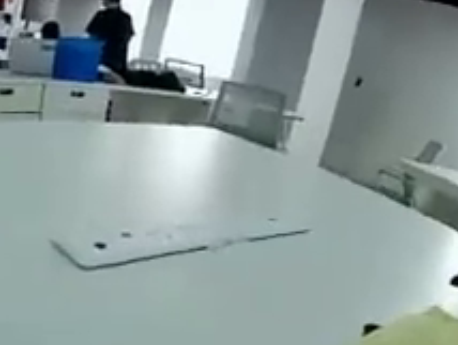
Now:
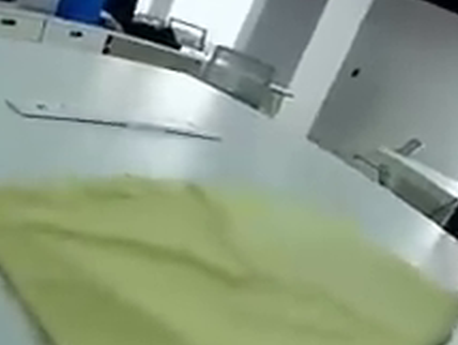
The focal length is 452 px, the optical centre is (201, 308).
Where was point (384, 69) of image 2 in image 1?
[385, 74]
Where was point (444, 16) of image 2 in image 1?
[434, 9]
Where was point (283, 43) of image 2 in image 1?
[284, 66]
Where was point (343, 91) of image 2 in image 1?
[349, 103]
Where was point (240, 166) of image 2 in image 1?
[348, 272]
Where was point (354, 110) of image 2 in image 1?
[364, 121]
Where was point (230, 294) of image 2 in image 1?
out of view
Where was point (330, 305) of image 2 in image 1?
out of view
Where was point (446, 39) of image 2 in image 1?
[441, 33]
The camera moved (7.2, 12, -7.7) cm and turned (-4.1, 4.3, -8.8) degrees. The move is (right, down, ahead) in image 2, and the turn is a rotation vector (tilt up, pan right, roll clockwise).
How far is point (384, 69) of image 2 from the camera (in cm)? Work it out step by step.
In image 1: (385, 74)
Lens distortion: too large to triangulate
Estimated depth ≈ 425.3 cm
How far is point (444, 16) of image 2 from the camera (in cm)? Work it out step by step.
In image 1: (434, 9)
Lens distortion: too large to triangulate
Estimated depth ≈ 366.9 cm
